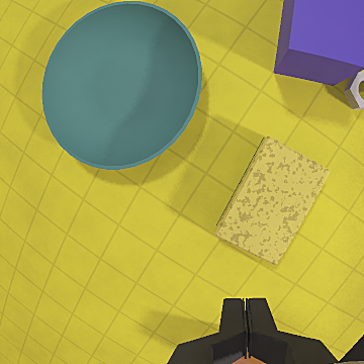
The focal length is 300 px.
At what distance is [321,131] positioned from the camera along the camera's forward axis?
24.3 cm

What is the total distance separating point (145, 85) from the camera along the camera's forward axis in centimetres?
26.0

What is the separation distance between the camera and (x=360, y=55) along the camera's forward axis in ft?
0.54

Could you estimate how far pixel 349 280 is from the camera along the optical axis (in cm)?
25.6

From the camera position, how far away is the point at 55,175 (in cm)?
29.0

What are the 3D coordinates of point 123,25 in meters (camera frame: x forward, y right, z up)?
(0.246, -0.057, 0.141)

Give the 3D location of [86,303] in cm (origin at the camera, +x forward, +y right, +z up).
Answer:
(30.5, -11.0, -13.4)

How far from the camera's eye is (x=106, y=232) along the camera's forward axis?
288 mm

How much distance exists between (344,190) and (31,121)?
0.32m

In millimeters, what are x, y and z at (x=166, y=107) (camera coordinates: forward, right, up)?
(257, -15, 65)

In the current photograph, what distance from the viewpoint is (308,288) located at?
0.26 metres

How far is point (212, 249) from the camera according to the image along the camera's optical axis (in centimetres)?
27.3

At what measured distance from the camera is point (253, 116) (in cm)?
25.2
